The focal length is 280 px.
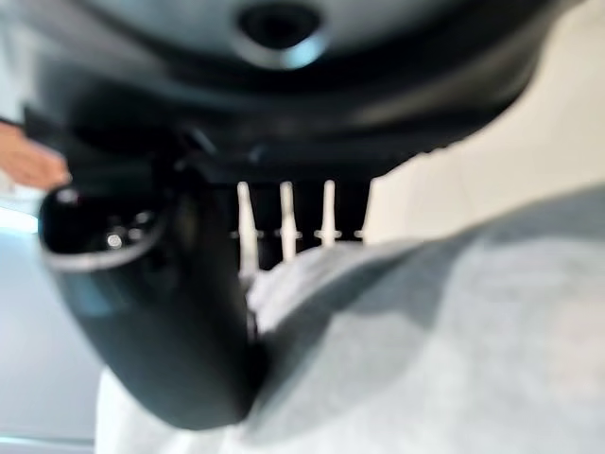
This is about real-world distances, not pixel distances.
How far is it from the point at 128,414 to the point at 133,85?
0.453ft

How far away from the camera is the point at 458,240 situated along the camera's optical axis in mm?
73

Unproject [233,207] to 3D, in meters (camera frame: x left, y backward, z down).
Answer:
(0.032, -0.135, -0.014)

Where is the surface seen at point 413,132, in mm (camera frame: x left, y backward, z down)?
(-22, -56, -21)

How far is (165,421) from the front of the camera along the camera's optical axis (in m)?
0.085

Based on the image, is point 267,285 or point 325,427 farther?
point 267,285

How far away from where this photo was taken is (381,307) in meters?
0.073

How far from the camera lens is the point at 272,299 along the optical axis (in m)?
0.109

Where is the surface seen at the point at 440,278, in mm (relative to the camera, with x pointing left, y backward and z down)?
(-33, -68, 10)

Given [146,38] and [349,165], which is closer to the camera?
[146,38]

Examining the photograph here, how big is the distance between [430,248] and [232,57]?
0.064 m

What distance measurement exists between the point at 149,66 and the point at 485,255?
7.5 cm

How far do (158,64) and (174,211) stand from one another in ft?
0.084

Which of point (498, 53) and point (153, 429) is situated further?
point (153, 429)

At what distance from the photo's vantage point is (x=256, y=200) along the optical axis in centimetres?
14.6

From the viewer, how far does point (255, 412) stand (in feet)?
0.273

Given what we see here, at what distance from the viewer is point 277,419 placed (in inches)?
3.02

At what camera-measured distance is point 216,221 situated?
0.067 meters

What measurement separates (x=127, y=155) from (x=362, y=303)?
64mm

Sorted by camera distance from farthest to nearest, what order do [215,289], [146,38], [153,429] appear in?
[153,429]
[215,289]
[146,38]

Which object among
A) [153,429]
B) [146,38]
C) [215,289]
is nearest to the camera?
[146,38]

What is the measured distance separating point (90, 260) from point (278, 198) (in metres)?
0.103

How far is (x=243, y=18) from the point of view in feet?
0.128
